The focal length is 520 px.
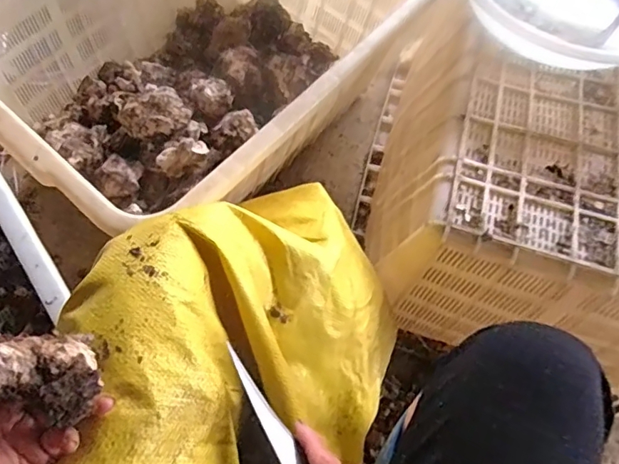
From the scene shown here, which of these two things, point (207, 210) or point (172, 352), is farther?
point (207, 210)

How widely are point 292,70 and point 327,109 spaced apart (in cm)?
11.3

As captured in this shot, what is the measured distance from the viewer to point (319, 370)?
1.904 feet

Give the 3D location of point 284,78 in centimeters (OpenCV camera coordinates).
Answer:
(-4.4, -26.3, 87.1)

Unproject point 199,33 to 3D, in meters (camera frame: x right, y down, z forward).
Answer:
(-0.208, -0.375, 0.931)

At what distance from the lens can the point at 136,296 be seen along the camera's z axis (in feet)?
1.294

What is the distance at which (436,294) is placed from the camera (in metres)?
0.697

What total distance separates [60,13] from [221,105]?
11.30 inches

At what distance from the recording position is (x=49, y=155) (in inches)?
22.26

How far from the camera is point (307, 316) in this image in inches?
21.35

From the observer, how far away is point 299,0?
3.188 ft

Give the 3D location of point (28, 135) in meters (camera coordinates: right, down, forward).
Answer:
(-0.329, -0.112, 0.560)

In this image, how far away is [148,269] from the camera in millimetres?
405

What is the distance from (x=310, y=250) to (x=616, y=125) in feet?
1.391

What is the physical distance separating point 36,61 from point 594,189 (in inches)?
31.12

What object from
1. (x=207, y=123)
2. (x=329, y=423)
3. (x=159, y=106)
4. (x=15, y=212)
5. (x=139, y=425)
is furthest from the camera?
(x=207, y=123)

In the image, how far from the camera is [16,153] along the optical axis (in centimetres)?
57.2

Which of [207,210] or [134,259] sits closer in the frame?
[134,259]

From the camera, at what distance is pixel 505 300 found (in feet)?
2.158

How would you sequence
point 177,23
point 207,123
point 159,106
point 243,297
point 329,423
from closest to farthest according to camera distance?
point 243,297
point 329,423
point 159,106
point 207,123
point 177,23

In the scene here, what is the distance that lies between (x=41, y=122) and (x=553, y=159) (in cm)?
76.1

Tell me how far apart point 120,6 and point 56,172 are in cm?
41.1

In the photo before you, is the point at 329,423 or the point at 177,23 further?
the point at 177,23
